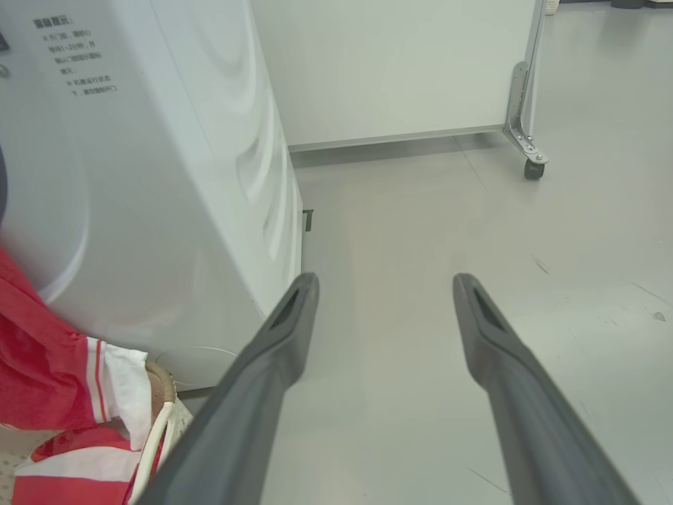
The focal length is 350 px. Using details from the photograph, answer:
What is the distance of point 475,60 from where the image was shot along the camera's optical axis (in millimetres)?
839

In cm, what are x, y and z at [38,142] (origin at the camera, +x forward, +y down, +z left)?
(28.5, -8.4, 23.0)

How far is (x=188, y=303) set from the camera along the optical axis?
38.8 centimetres

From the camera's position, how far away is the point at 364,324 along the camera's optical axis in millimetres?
599

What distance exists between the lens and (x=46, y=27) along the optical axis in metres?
0.223

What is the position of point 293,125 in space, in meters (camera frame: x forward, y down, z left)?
(0.953, -0.337, 0.114)

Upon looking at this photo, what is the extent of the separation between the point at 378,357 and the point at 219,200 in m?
0.351

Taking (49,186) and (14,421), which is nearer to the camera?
(49,186)

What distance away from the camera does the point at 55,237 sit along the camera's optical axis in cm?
34.2

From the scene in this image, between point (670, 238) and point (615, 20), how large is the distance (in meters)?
2.288

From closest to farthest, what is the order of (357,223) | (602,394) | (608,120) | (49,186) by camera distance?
(49,186) → (602,394) → (357,223) → (608,120)

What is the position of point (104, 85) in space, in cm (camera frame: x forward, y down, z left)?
(24.6, -11.0, 15.4)

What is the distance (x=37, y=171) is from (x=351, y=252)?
52.6 cm

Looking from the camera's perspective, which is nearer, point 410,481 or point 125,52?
point 125,52

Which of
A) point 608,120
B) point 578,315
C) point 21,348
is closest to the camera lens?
point 21,348

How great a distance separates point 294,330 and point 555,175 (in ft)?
3.230

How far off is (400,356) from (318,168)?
0.661 metres

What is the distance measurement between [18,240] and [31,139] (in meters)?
0.118

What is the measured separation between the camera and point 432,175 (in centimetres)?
92.1

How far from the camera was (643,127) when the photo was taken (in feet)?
3.213

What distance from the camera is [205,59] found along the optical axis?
35.6 cm

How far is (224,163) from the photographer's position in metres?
0.368

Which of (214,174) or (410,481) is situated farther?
(410,481)
